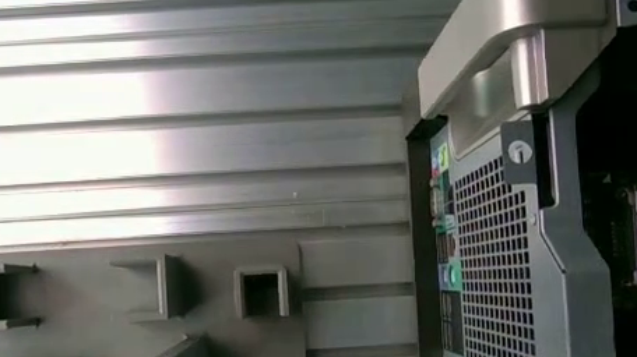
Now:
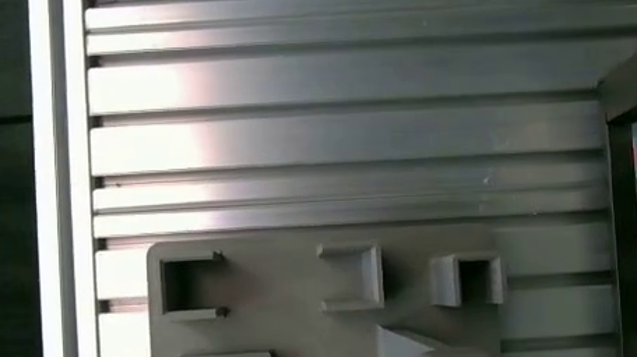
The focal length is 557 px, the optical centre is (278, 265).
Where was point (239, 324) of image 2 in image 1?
[50, 333]
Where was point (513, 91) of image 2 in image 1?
[323, 107]
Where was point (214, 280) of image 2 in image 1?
[30, 291]
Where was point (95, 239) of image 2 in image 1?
out of view
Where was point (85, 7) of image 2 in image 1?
out of view
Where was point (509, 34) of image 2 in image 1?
[320, 51]
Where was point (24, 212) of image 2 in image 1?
out of view
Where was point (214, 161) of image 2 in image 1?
[32, 175]
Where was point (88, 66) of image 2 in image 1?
out of view
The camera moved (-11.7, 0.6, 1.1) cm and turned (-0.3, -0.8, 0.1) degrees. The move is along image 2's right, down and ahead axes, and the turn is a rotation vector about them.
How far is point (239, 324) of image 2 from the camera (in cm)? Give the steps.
Same point in image 1: (50, 333)
Lens distortion: small
With the camera's turn undone = (50, 333) rotated by (0.3, 0.8, -0.1) degrees = (59, 330)
Parallax in x = 59 - 239 = -180 px
Pixels from centre = 59 - 278 = -219 px
Depth = (focal length × move right - pixels from centre × move ahead) / parallax = (557 × (-11.7) - (-219) × 1.1) / (-180) = (-6516.9 - (-240.9)) / (-180) = -6276 / (-180) = 34.9 cm
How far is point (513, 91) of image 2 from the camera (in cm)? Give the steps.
Same point in image 1: (323, 107)
Lens distortion: small
With the camera's turn undone = (323, 107) rotated by (0.3, 0.8, -0.1) degrees = (331, 104)
Parallax in x = 331 - 513 = -182 px
Pixels from centre = 331 - 278 = 53 px
Depth = (focal length × move right - pixels from centre × move ahead) / parallax = (557 × (-11.7) - 53 × 1.1) / (-182) = (-6516.9 - 58.3) / (-182) = -6575.2 / (-182) = 36.1 cm
